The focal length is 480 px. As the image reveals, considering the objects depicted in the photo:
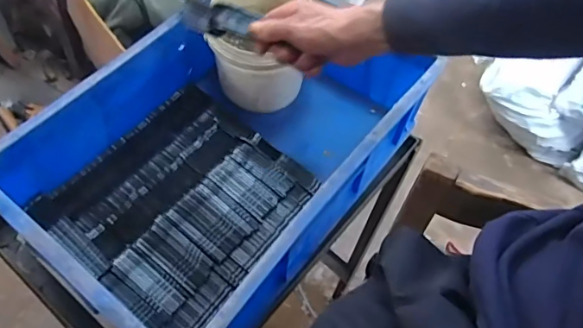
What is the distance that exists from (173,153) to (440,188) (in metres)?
0.39

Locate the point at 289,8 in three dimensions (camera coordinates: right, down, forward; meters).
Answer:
(-0.003, -0.172, 0.529)

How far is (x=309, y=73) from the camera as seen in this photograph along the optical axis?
56.0 centimetres

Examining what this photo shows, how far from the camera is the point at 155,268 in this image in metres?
0.59

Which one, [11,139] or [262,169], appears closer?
[11,139]

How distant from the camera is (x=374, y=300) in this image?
395 millimetres

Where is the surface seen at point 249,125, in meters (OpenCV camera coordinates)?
(-0.068, -0.061, 0.762)

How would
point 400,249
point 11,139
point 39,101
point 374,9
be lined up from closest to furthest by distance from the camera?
point 400,249 → point 374,9 → point 11,139 → point 39,101

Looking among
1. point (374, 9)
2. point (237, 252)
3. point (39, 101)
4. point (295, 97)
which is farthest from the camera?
point (39, 101)

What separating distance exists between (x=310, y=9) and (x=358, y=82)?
11.35 inches

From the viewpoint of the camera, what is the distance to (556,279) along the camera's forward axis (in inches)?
13.25

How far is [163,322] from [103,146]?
0.895 feet

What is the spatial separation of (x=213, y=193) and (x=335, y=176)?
191 millimetres

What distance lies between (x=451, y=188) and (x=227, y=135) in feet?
1.16

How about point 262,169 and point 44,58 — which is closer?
point 262,169

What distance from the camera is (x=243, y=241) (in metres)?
0.63

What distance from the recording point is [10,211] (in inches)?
19.63

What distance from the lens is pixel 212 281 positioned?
1.975 feet

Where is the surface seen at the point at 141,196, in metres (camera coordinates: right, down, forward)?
(-0.209, 0.045, 0.658)

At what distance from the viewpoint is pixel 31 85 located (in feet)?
5.40

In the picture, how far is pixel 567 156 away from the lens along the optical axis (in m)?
1.63

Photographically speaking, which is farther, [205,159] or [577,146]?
[577,146]

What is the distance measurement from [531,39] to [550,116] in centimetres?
124.3
